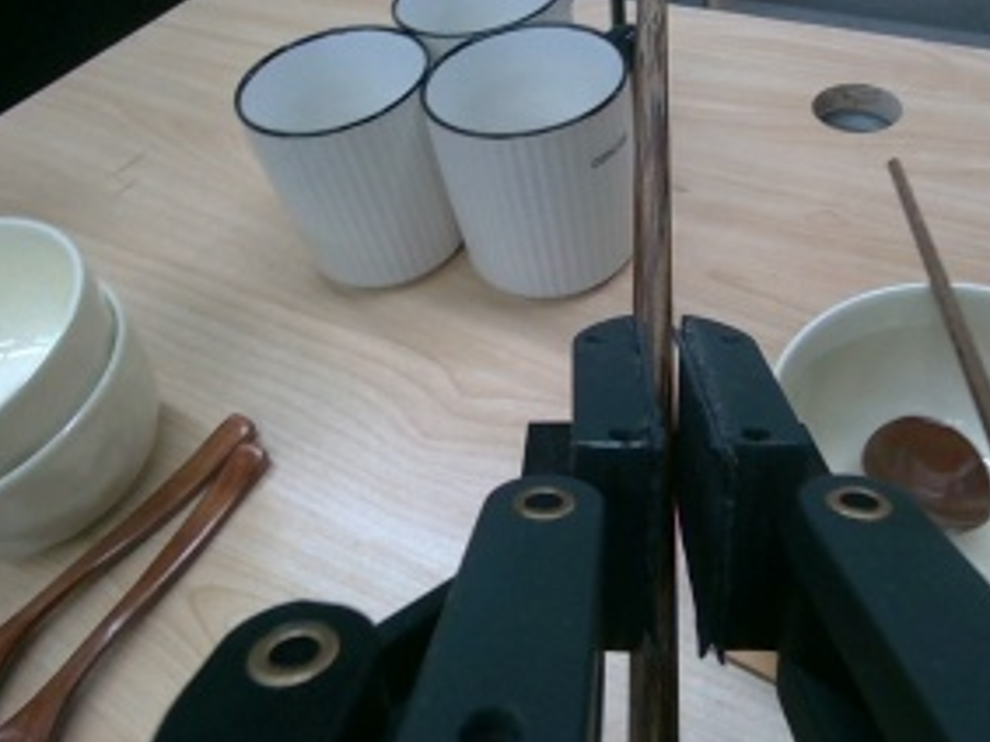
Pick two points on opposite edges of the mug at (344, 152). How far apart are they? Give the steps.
Real size: about 12.2 cm
Opposite edges: (323, 31), (368, 286)
Size in pixels = sqrt((368 - 323)^2 + (286 - 31)^2) = 259 px
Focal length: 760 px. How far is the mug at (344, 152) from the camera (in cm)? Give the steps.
Distance = focal length * real size / size in pixels = 760 * 12.2 / 259 = 35.8 cm
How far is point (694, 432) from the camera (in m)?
0.086
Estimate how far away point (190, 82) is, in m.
0.538
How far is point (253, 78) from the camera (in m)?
0.341
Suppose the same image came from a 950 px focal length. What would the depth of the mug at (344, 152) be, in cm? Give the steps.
Distance = focal length * real size / size in pixels = 950 * 12.2 / 259 = 44.7 cm
